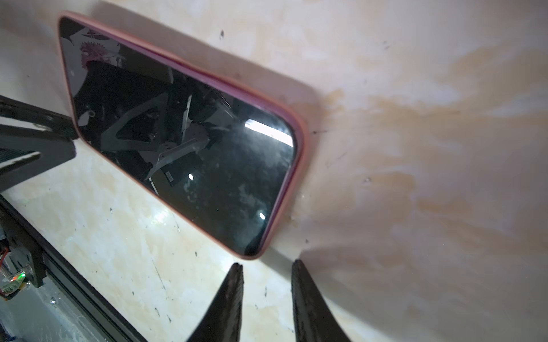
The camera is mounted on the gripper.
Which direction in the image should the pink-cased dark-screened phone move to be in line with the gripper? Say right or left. Right.
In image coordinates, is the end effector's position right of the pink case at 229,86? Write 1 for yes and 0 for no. 1
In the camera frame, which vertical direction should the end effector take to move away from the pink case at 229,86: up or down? Down.
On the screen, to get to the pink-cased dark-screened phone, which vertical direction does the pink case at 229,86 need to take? Down.
